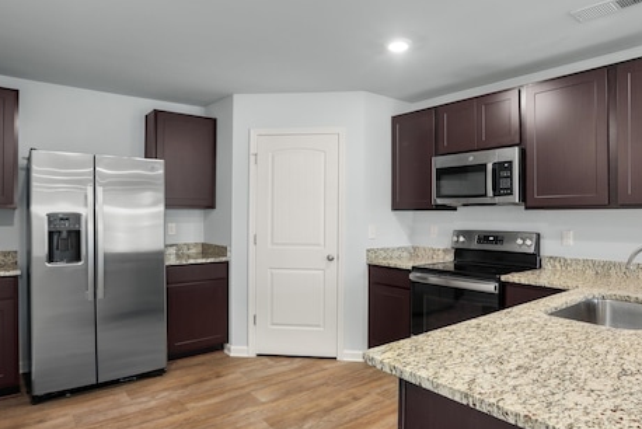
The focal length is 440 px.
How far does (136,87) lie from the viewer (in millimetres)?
3849

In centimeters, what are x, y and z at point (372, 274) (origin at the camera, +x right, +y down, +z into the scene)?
(45, 52, 382)

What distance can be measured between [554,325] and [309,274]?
2.56 m

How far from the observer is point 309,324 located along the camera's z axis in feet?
12.7

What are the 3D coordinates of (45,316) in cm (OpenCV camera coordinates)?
(-188, 70, 306)

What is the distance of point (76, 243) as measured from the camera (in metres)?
3.17

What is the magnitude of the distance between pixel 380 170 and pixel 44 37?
2654 millimetres

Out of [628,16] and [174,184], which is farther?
[174,184]

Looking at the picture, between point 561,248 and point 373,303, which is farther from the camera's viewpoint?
point 373,303

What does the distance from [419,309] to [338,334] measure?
0.86m

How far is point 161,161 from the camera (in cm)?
350

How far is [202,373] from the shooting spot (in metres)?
3.49

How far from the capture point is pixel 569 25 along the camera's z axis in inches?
97.6

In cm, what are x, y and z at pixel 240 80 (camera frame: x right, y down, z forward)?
(-65, -109, 360)

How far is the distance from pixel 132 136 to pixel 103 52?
3.95 feet

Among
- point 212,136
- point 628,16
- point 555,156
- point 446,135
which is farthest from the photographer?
point 212,136

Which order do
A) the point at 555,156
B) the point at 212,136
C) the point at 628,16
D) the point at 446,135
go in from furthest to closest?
the point at 212,136, the point at 446,135, the point at 555,156, the point at 628,16

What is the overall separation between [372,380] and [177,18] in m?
2.78

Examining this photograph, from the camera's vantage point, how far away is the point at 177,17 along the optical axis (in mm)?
2500

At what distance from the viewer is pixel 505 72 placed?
3304 mm

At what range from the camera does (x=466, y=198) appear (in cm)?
331

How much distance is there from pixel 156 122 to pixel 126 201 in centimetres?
90

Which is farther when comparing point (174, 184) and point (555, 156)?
point (174, 184)
